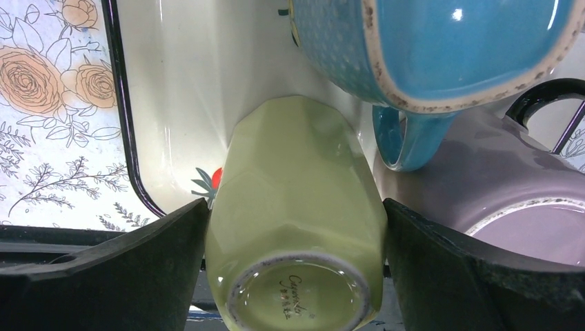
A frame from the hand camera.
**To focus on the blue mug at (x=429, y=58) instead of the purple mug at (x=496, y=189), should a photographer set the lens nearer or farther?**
nearer

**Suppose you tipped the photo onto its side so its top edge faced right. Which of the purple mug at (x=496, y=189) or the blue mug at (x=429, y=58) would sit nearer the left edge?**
the purple mug

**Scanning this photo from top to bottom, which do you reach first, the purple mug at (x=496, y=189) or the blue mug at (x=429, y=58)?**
the blue mug

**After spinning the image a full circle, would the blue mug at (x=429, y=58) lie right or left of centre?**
right

